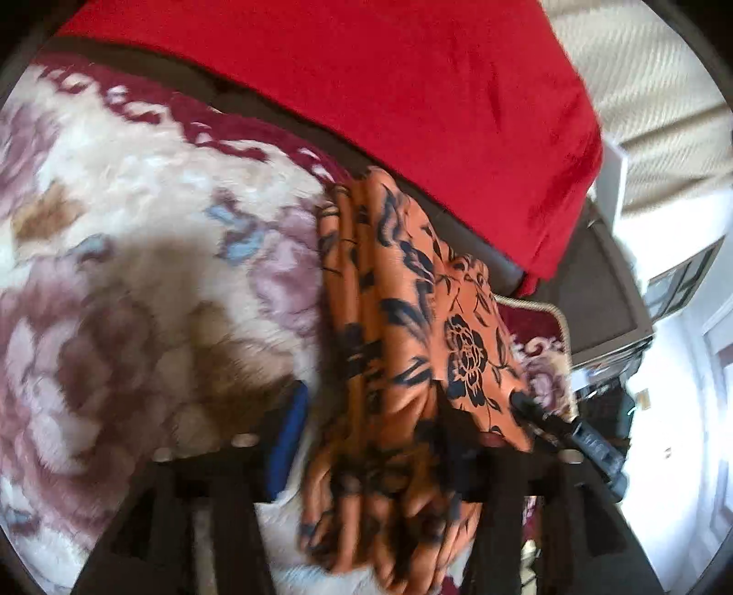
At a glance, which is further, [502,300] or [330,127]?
[502,300]

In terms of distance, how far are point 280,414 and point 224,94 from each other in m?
0.294

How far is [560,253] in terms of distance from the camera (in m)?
0.497

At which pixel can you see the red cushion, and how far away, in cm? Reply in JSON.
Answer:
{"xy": [412, 92], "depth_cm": 24.2}

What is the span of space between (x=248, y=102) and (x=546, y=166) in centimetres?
46.4

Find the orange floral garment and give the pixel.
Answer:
[412,320]

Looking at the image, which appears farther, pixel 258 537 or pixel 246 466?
pixel 246 466

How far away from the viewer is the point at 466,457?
2.72 inches

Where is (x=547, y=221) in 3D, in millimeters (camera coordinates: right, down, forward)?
(349, -176, 433)

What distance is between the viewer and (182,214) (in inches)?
4.80

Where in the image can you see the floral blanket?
(137, 274)

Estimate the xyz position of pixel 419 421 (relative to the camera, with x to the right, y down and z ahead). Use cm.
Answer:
(2.0, 3.9, 9.5)

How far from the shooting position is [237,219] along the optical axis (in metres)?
0.140

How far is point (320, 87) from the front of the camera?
0.694 feet

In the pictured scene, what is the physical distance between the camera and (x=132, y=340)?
0.087 m

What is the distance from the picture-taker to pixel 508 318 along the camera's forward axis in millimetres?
528

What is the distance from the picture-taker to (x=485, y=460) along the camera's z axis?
0.067 meters

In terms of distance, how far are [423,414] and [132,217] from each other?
0.167 metres

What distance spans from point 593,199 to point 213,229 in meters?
1.081

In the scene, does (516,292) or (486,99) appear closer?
(486,99)
